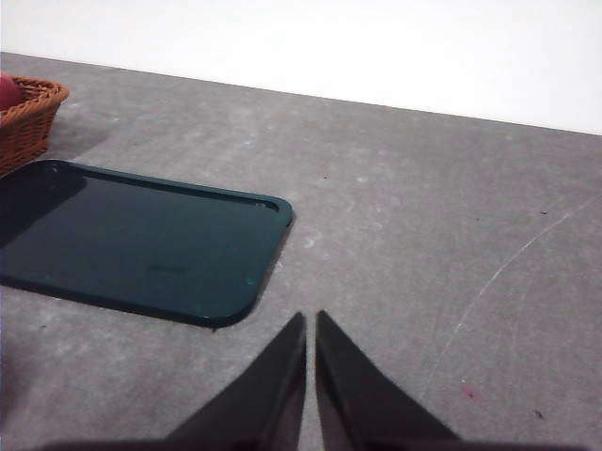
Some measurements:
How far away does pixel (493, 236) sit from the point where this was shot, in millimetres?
389 millimetres
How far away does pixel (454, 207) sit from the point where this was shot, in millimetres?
428 millimetres
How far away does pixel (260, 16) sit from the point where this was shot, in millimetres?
666 millimetres
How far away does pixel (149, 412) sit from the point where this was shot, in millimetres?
220 millimetres
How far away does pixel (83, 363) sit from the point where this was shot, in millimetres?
242 millimetres
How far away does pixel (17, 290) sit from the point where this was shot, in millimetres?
285 millimetres
